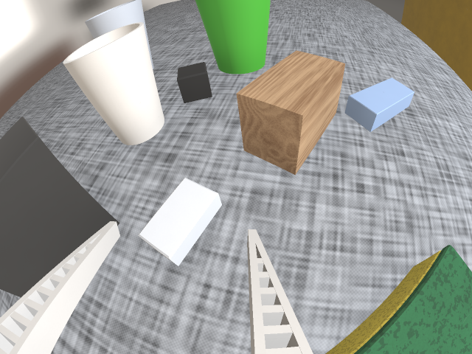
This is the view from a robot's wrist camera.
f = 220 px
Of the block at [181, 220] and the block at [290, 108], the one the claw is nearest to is the block at [181, 220].
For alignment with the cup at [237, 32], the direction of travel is right.
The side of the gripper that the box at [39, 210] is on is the left.
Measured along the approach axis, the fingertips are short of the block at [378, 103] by 0.08 m.
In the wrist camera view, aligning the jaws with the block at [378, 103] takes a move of 0.15 m right and 0.07 m up.
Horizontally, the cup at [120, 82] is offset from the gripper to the left.
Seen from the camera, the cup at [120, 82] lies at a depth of 0.14 m.
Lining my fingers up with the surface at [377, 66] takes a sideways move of 0.23 m right.
